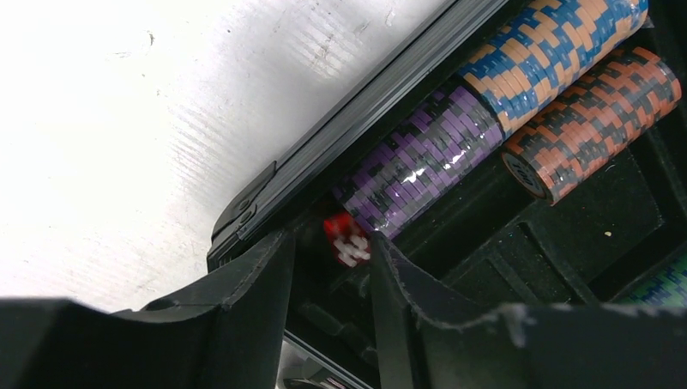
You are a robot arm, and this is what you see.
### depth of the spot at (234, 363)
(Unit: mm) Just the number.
74

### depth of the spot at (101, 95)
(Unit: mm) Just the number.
157

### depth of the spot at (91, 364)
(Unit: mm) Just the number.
38

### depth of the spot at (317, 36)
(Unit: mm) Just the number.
163

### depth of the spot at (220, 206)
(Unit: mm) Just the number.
186

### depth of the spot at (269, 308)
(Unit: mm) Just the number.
105

